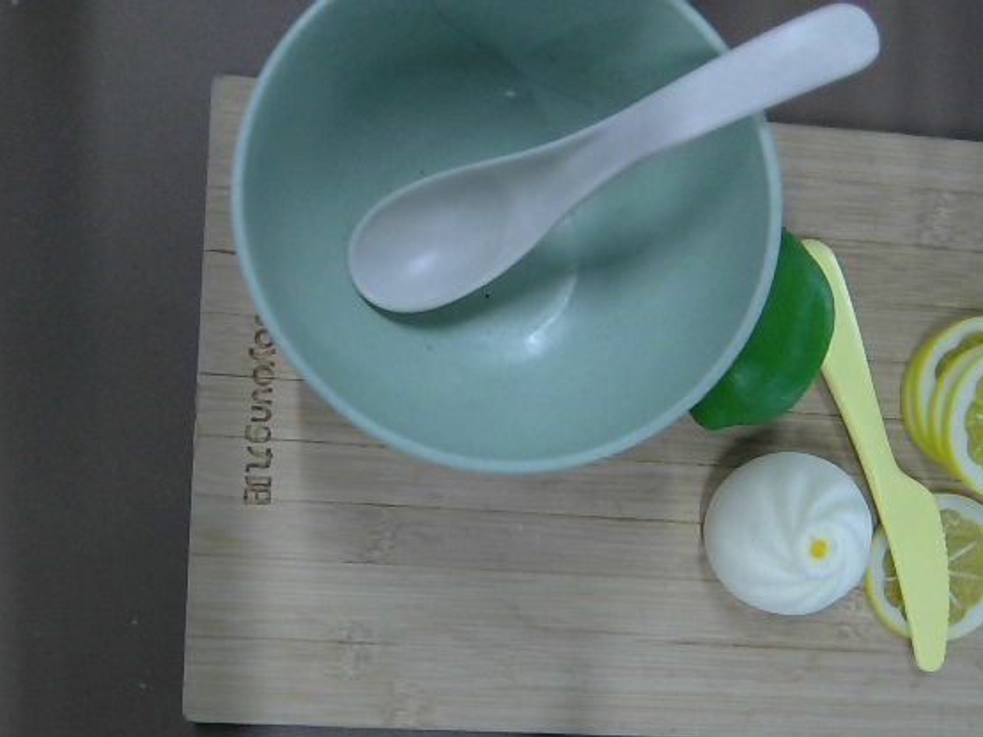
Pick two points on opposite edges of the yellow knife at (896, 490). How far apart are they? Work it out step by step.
True size: about 16.5 cm
Opposite edges: (816, 242), (945, 643)
Apparent size = sqrt((945 - 816)^2 + (643 - 242)^2) = 421 px
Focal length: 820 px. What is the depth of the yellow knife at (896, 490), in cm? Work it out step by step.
Distance = focal length * true size / apparent size = 820 * 16.5 / 421 = 32.1 cm
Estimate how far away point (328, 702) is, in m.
0.308
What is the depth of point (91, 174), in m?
0.308
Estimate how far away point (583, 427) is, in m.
0.213
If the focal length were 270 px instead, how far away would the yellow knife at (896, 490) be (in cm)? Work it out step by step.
Distance = focal length * true size / apparent size = 270 * 16.5 / 421 = 10.6 cm
